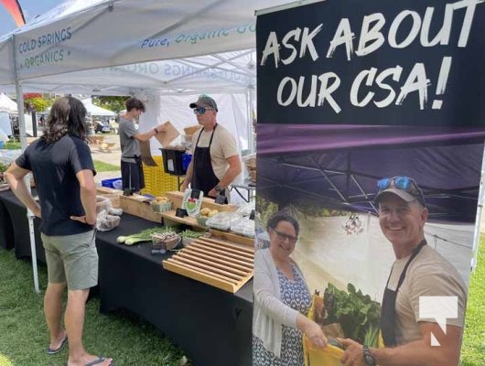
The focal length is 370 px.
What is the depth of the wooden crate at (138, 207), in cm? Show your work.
Endpoints: (120, 201), (161, 215)
True size ≈ 32.2 cm
Apparent size = √((161 - 120)² + (215 - 201)²) = 43 px
Distance = focal length × true size / apparent size = 370 × 32.2 / 43 = 277.1 cm
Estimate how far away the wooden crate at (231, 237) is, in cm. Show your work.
Endpoints: (208, 231), (254, 243)
True size ≈ 27.1 cm
Apparent size = √((254 - 208)² + (243 - 231)²) = 48 px
Distance = focal length × true size / apparent size = 370 × 27.1 / 48 = 208.9 cm
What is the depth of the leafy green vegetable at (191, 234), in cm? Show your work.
Endpoints: (181, 232), (203, 234)
True size ≈ 13.5 cm
Apparent size = √((203 - 181)² + (234 - 232)²) = 22 px
Distance = focal length × true size / apparent size = 370 × 13.5 / 22 = 227.0 cm
